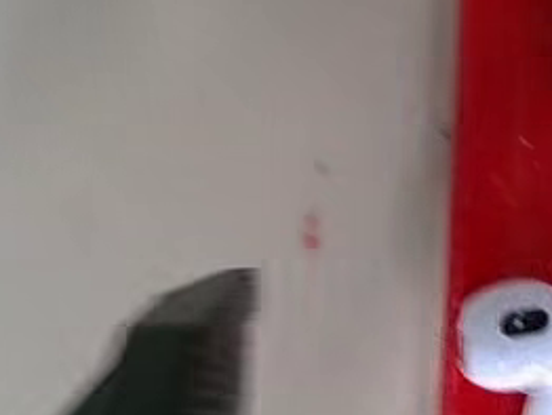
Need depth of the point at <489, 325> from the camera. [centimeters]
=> 14.7 cm
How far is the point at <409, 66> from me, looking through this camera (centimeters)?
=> 16.1 cm
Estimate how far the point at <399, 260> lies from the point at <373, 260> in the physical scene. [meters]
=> 0.005 m
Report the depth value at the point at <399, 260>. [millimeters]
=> 160 mm
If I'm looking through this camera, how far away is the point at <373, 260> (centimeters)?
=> 16.1 cm
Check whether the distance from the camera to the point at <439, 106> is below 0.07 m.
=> no
